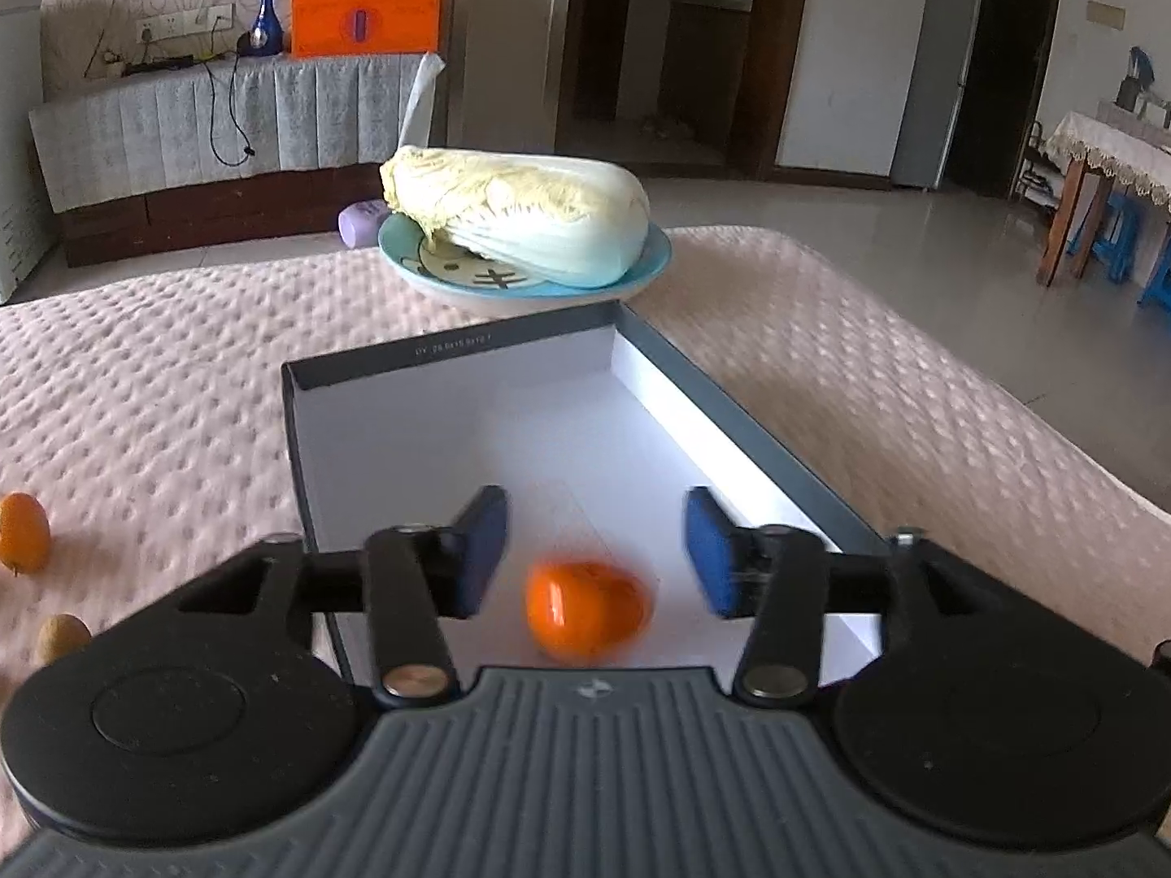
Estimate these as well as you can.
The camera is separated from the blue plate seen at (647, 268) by 41 centimeters.
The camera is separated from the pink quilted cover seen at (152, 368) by 29 centimeters.
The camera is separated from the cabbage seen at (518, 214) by 38 centimeters.
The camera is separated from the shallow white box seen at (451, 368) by 28 centimeters.
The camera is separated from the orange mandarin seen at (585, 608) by 17 centimeters.
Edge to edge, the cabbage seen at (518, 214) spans 8 centimeters.
